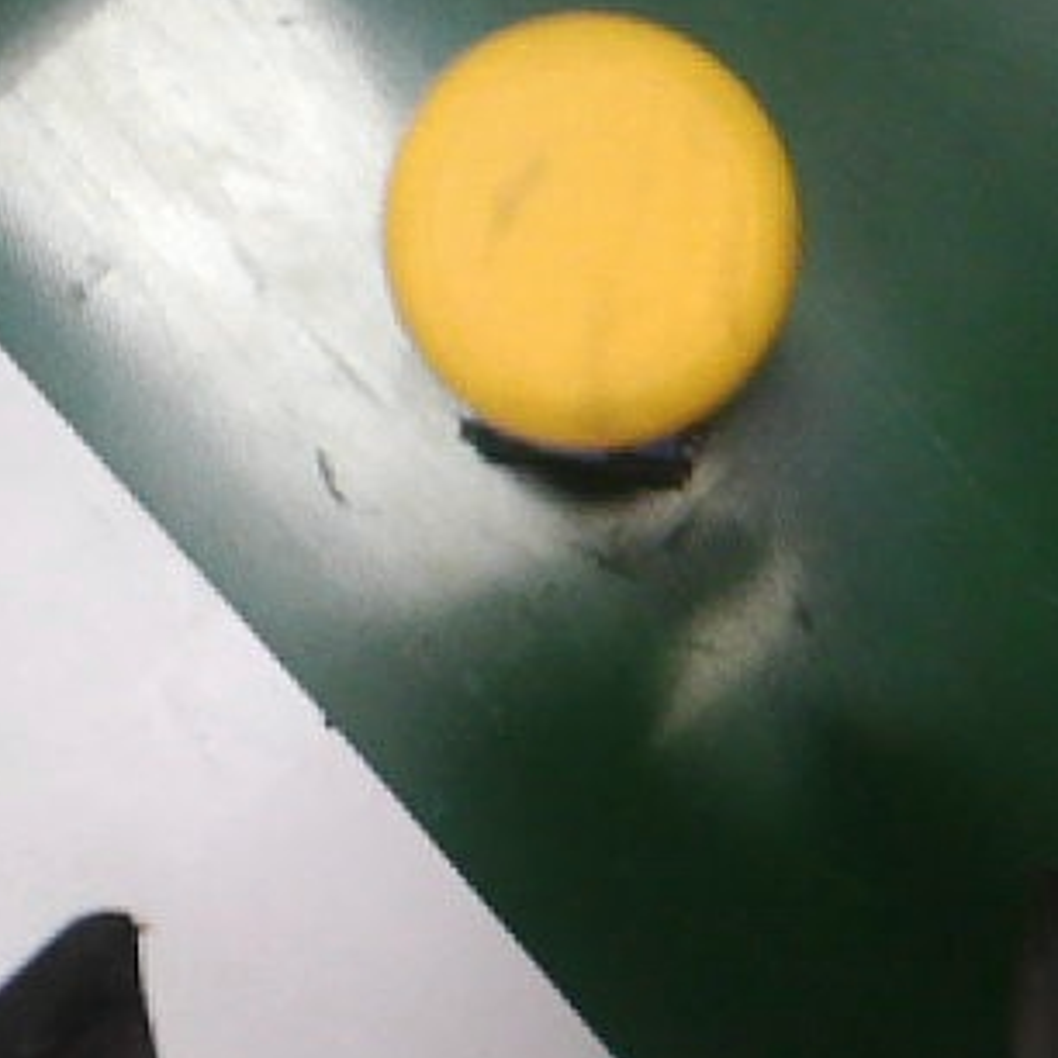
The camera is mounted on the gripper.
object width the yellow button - 4 cm.
